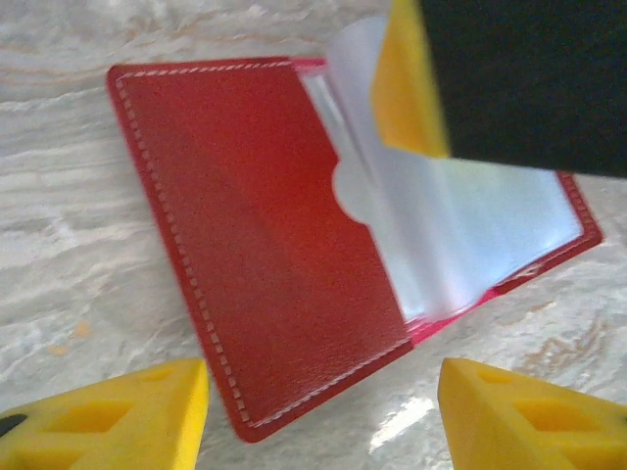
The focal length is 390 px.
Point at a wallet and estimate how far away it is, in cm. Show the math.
Pixel: (325, 247)
Opposite edges: (278, 57), (422, 340)
Span in the image = sqrt((422 - 278)**2 + (340 - 57)**2) = 318 px
Real span ~ 10.4 cm
Distance = focal length * real span / span in the image = 390 * 10.4 / 318 = 12.8 cm
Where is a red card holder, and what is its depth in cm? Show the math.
Pixel: (288, 293)
Opposite edges: (160, 63), (352, 383)
Span in the image = sqrt((352 - 160)**2 + (383 - 63)**2) = 373 px
Real span ~ 10.8 cm
Distance = focal length * real span / span in the image = 390 * 10.8 / 373 = 11.3 cm
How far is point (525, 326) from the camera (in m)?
0.14
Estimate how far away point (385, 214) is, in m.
0.13
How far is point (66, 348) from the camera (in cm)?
10.2
